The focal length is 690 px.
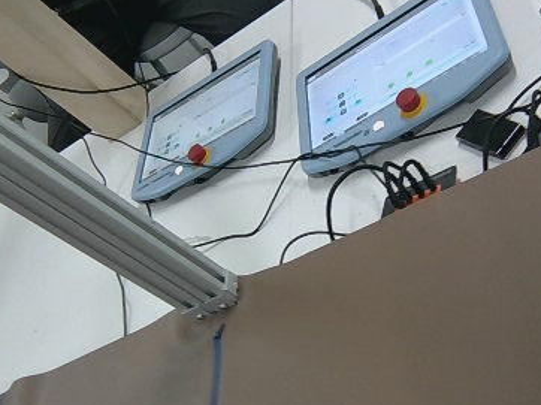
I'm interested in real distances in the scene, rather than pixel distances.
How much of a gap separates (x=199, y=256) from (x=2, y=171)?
0.20 m

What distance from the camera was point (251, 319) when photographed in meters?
0.70

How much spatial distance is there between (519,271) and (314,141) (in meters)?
0.45

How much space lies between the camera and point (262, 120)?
104.2 centimetres

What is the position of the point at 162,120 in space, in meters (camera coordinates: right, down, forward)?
(-0.193, -0.146, 1.268)

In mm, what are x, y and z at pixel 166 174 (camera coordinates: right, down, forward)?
(-167, -45, 1141)

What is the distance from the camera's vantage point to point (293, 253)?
2.878 feet

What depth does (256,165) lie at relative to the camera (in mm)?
1018

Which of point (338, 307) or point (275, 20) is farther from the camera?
point (275, 20)

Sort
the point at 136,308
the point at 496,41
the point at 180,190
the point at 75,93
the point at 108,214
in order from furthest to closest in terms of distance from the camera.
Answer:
the point at 75,93, the point at 180,190, the point at 136,308, the point at 496,41, the point at 108,214

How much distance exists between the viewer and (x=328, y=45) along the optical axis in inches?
42.91

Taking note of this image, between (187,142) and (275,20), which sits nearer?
(187,142)

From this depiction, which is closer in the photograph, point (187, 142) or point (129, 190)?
point (187, 142)

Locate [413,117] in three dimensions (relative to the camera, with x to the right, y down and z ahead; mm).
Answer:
(169, -101, 815)

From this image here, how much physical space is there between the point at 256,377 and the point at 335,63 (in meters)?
0.51

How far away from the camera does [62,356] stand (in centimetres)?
110.9

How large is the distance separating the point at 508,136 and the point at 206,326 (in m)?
0.38

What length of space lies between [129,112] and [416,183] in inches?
30.87

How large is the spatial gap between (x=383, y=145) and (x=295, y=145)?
182 mm

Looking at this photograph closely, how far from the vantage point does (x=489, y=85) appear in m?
0.79

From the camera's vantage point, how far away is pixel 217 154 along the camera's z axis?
3.525 feet

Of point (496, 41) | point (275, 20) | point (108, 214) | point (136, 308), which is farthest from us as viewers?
point (275, 20)

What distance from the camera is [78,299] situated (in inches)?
46.21
